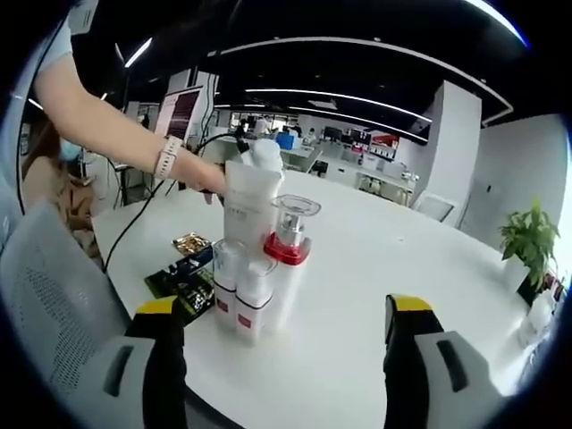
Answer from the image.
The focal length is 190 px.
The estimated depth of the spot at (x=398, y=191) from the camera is 12.2 ft.
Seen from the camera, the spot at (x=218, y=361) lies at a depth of 0.5 ft.
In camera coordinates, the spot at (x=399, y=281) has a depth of 1.1 ft.
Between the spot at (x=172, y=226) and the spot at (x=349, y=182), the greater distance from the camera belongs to the spot at (x=349, y=182).
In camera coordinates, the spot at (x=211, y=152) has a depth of 11.1 ft.
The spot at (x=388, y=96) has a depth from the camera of 10.4 ft.
